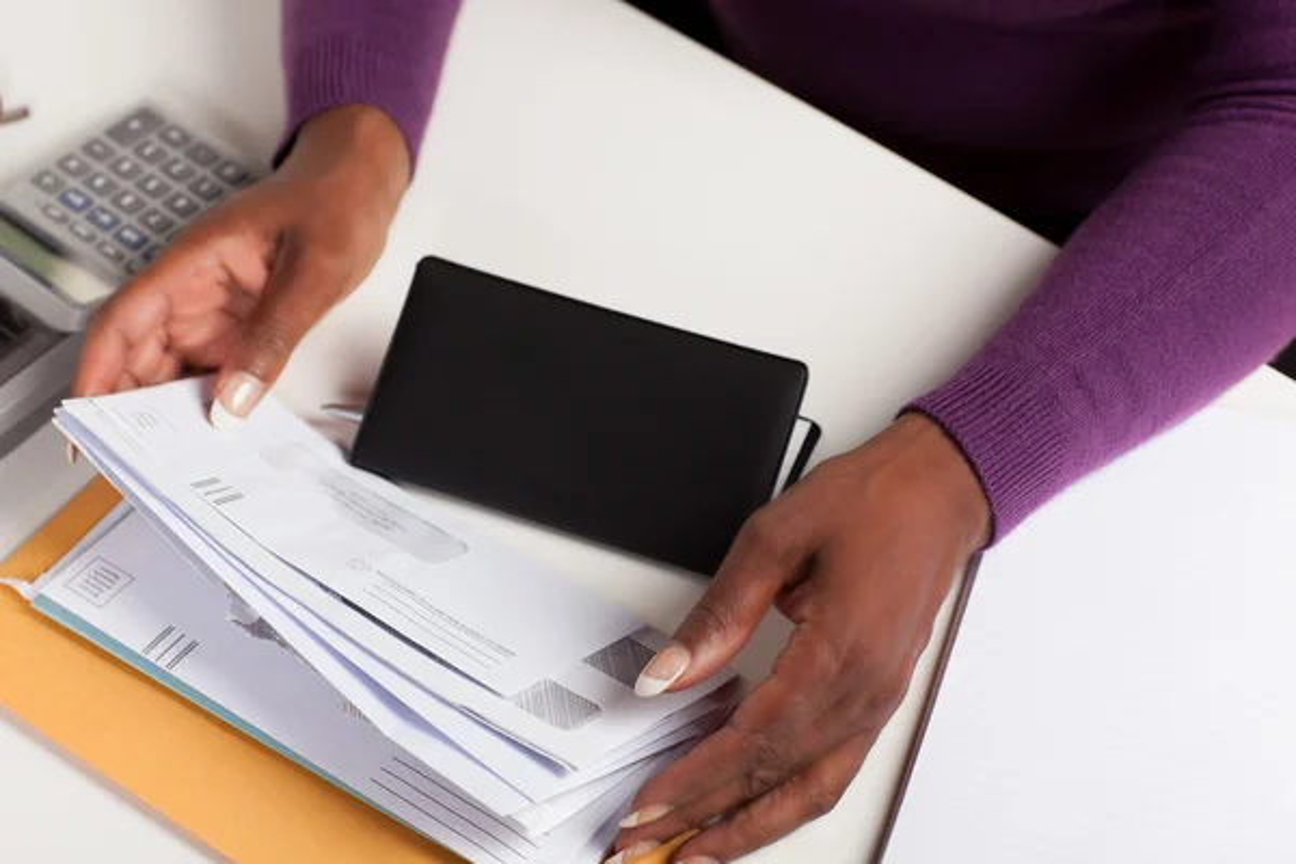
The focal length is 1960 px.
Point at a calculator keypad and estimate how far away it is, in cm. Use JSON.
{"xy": [128, 189], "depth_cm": 79.5}
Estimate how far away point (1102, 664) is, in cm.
70.4
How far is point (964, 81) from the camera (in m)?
0.90
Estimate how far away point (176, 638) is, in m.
0.68
